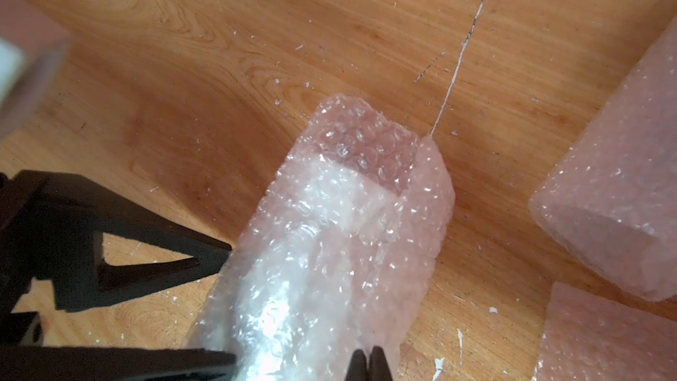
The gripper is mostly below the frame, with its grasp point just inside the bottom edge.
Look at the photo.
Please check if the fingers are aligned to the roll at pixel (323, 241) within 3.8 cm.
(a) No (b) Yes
b
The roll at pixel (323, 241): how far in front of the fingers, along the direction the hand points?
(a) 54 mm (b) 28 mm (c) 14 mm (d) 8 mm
a
